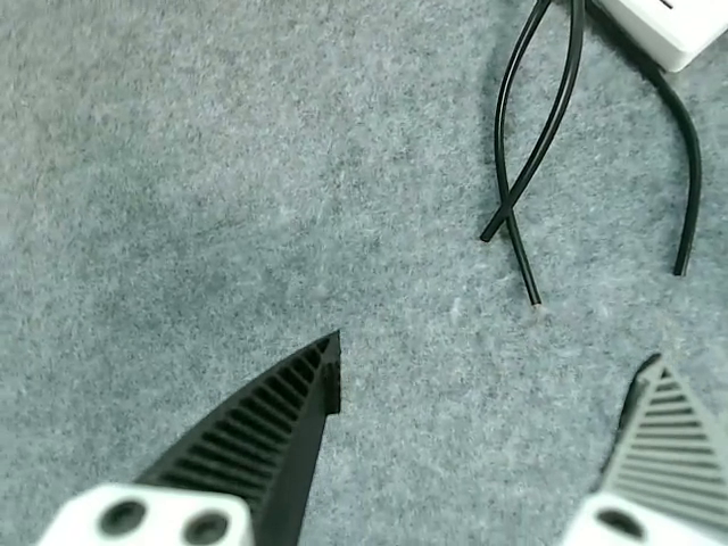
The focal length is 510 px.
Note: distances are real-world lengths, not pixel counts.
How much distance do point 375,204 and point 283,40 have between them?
0.299 ft

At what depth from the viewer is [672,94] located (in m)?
0.20

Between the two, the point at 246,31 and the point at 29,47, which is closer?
the point at 246,31

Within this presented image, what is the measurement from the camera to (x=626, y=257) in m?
0.20

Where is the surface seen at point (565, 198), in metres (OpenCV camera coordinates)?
(0.081, -0.030, 0.207)

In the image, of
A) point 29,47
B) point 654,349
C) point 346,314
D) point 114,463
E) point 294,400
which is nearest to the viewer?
point 294,400

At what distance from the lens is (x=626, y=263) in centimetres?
20.1

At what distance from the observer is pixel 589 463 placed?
202 mm

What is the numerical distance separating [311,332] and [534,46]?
0.15 metres

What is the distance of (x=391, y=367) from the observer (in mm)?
223

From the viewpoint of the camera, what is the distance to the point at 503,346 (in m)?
0.21

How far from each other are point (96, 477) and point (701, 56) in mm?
330

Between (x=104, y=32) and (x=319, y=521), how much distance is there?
10.50 inches

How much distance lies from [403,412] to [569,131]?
135mm

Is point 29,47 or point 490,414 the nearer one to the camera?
point 490,414

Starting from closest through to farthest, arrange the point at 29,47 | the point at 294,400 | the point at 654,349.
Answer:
the point at 294,400, the point at 654,349, the point at 29,47

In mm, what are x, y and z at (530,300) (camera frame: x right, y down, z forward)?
(66, 10, 203)

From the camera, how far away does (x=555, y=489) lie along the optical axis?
20.5 centimetres

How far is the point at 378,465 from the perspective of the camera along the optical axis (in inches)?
8.77

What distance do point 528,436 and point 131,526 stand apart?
0.17 meters

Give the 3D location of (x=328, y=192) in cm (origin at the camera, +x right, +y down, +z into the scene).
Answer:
(-1.6, -3.7, 23.4)

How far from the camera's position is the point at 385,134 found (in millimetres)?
227
